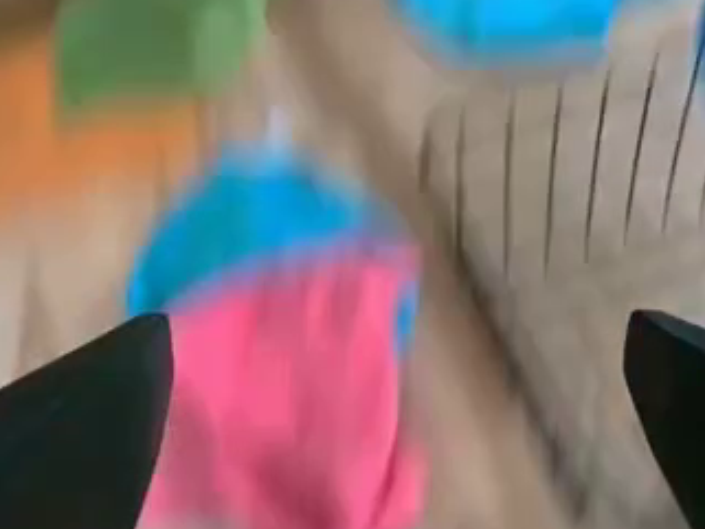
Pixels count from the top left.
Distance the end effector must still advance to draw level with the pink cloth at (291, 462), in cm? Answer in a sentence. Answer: The approach depth from the fingertips to the pink cloth at (291, 462) is about 21 cm.
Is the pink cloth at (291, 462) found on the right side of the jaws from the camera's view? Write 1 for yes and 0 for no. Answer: 0
